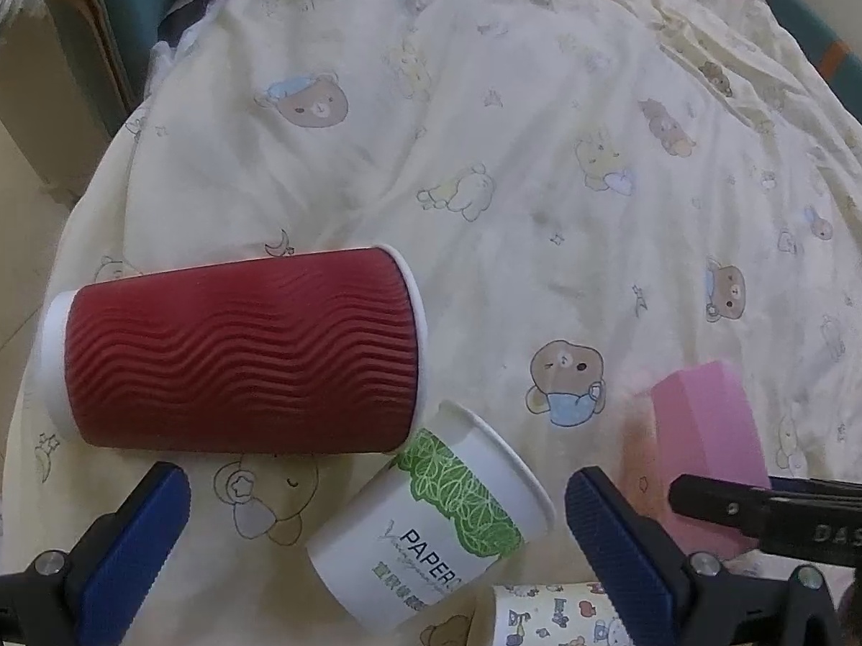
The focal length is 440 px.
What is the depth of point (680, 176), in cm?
28.9
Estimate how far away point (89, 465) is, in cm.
15.1
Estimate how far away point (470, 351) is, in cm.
22.5
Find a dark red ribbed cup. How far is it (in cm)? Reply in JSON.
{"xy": [287, 355], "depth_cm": 13.4}
